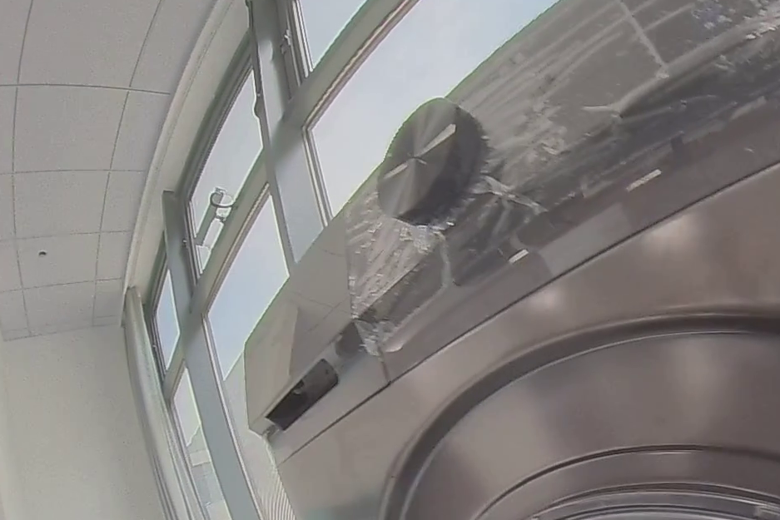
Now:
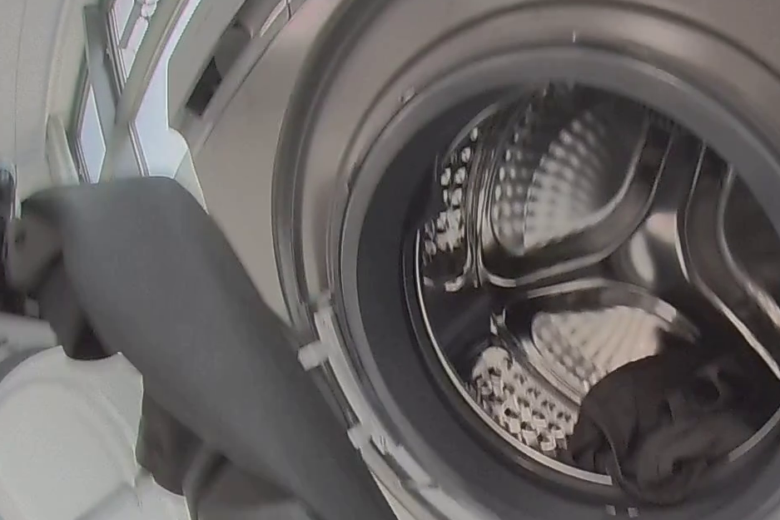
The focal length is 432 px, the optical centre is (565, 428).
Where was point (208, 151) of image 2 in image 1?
[294, 467]
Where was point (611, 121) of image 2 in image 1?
hidden
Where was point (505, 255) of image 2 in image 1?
out of view
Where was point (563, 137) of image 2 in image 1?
hidden
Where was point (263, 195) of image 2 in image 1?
out of view
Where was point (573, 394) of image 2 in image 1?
out of view
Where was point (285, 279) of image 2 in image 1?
out of view
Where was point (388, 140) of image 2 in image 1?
out of view
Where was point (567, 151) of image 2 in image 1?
hidden
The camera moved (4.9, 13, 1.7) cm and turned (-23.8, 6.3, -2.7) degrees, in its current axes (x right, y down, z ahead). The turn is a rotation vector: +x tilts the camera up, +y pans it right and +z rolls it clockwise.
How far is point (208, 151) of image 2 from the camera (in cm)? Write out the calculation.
In image 1: (294, 467)
Lens distortion: too large to triangulate
Depth by eye ≈ 25.7 cm
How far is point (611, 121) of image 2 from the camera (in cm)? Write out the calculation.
In image 1: hidden, so can't triangulate
Depth by eye ≈ 40.5 cm
